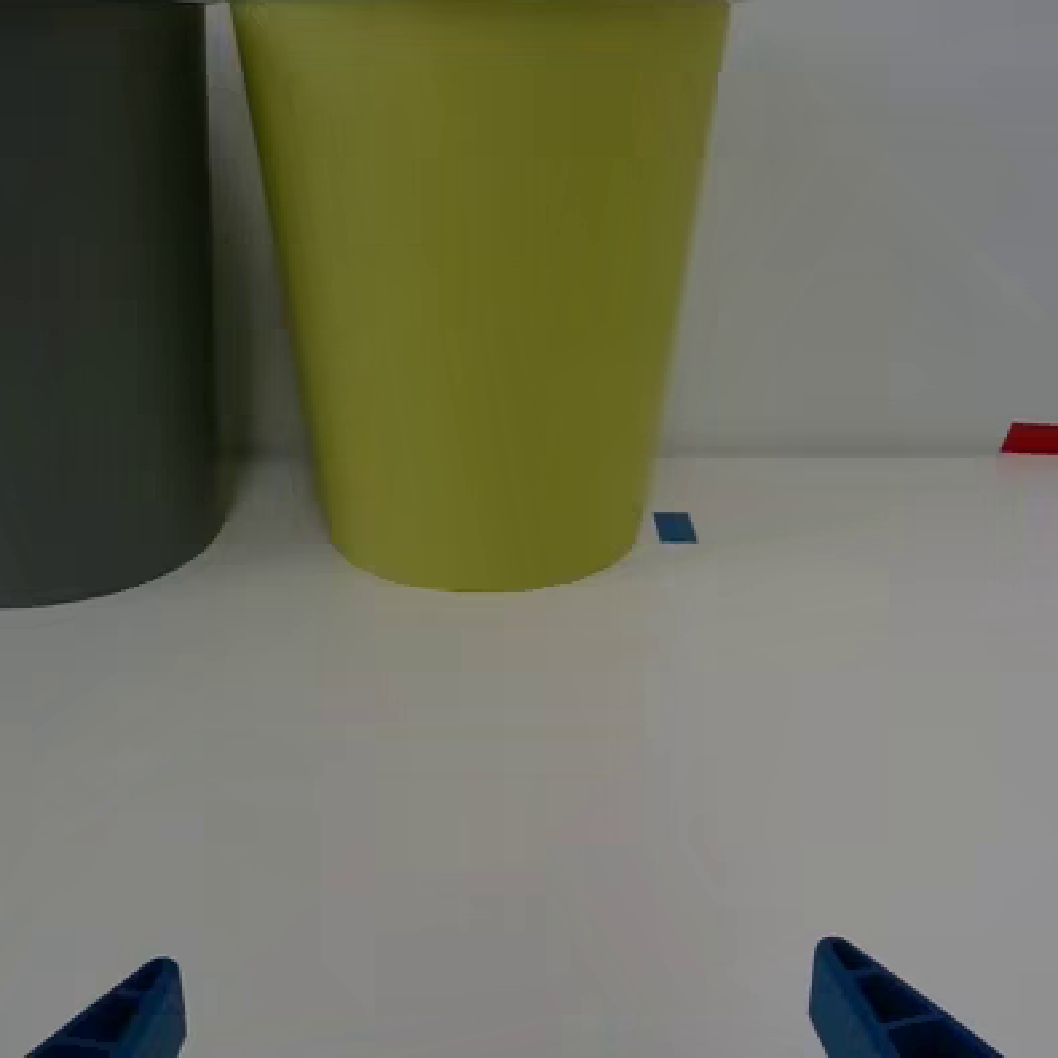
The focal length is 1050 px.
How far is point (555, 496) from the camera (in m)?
0.45
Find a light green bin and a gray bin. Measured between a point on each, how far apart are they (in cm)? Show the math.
Light green bin: at (491, 285), depth ≈ 39.1 cm
Gray bin: at (25, 301), depth ≈ 38.5 cm
Offset across the image ≈ 17.2 cm
Depth offset = 39.1 - 38.5 = 0.6 cm
Straight-line distance = √(offset across the image² + depth offset²) = √(17.2² + 0.6²) = 17.2 cm
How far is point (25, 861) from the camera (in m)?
0.32
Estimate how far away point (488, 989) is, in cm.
27.7
